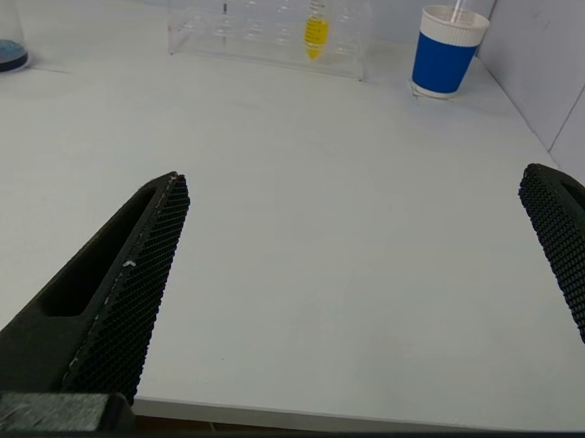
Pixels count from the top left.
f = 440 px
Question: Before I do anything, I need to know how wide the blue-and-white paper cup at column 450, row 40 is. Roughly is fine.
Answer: Approx. 6 cm

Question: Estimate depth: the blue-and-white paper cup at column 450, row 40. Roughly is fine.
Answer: Approx. 48 cm

